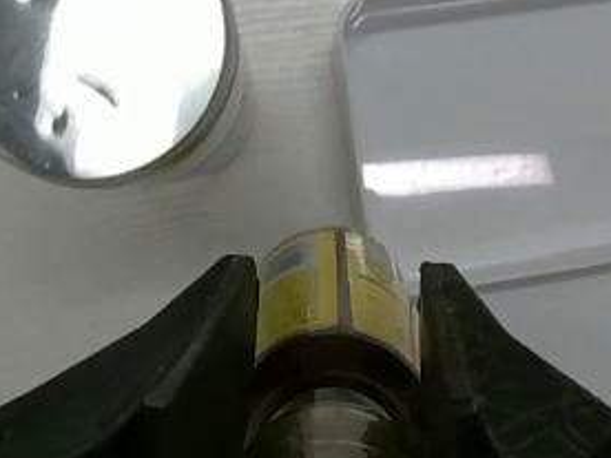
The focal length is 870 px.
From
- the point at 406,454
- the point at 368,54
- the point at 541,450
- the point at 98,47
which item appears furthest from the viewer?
the point at 368,54

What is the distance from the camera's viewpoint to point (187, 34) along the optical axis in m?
0.174

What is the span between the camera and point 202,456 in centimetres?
10.8

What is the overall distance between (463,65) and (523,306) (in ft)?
0.306

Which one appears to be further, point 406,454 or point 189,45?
point 189,45

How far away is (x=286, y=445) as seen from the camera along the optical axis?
0.104 m

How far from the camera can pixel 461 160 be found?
320 mm

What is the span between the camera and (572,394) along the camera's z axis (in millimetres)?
88

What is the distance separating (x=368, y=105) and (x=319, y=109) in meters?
0.018

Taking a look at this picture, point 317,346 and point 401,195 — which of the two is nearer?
point 317,346

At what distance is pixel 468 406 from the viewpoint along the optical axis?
0.285 feet

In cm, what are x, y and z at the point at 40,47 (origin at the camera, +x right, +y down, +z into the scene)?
(-5.2, -3.6, 17.3)

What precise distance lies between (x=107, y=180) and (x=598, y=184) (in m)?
0.209

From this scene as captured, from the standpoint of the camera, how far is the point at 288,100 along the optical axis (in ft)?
1.057

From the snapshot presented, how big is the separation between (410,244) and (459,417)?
237 mm

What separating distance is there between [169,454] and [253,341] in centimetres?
4.4

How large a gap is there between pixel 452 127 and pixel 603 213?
0.066m

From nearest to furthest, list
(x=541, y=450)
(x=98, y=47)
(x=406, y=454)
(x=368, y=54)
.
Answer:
(x=541, y=450) < (x=406, y=454) < (x=98, y=47) < (x=368, y=54)

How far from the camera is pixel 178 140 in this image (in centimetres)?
17.6

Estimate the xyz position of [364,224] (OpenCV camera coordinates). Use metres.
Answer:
(0.022, -0.002, 0.321)

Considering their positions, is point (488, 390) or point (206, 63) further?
point (206, 63)

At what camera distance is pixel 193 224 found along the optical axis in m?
0.324

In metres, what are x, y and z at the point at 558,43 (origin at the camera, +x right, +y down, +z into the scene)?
(0.096, -0.070, 0.319)
